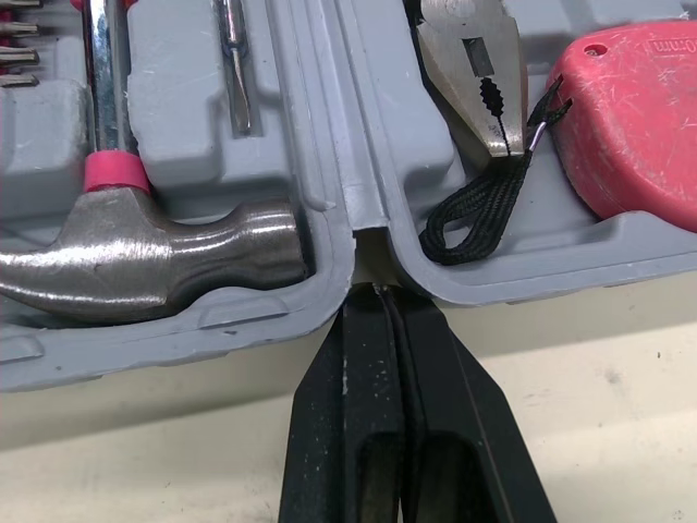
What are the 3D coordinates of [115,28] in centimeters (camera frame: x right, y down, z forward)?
(-5.6, -5.7, 10.2)

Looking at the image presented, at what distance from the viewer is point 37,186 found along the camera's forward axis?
0.09 m

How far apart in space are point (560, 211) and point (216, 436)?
0.09 meters

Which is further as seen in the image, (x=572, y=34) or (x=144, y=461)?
(x=572, y=34)

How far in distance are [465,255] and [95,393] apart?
83 mm

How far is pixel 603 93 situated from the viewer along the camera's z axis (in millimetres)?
99

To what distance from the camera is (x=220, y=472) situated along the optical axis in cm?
8.7

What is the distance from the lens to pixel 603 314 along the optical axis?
0.10 meters

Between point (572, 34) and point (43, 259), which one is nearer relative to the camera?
point (43, 259)

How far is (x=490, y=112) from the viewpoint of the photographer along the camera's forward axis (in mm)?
99

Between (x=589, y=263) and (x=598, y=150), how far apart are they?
2.8 centimetres

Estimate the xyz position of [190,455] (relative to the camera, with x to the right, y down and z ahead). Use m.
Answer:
(-0.033, 0.040, 0.088)

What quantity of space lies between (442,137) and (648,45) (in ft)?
0.20

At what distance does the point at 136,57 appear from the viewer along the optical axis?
0.10 meters

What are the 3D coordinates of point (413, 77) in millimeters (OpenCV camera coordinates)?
(16, -45, 101)

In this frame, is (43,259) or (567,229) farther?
(567,229)

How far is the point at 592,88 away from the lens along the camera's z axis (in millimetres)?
99

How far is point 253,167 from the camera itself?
9.5 centimetres

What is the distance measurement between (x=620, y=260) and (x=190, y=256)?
0.09m

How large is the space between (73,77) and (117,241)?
0.150 feet

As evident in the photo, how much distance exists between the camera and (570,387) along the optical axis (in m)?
0.10
